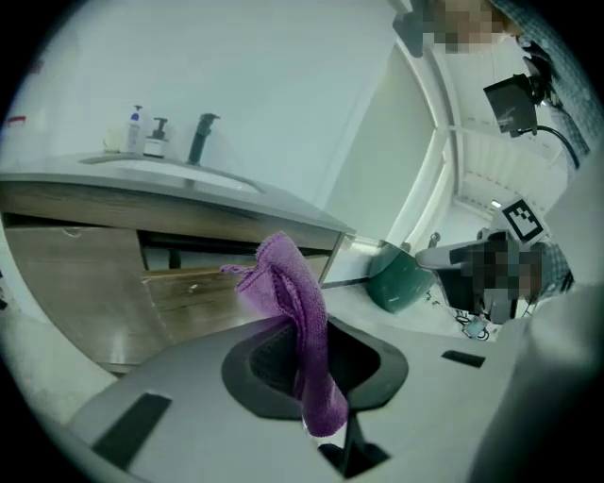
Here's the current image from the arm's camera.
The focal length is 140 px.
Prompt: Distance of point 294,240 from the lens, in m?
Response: approx. 0.279 m

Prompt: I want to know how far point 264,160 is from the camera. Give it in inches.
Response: approx. 23.0 in

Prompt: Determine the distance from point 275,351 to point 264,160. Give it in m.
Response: approx. 0.696 m

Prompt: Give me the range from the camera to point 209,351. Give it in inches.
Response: approx. 1.8 in

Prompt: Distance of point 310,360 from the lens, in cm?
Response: approx. 8.0 cm

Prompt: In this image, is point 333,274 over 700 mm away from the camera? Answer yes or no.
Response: yes

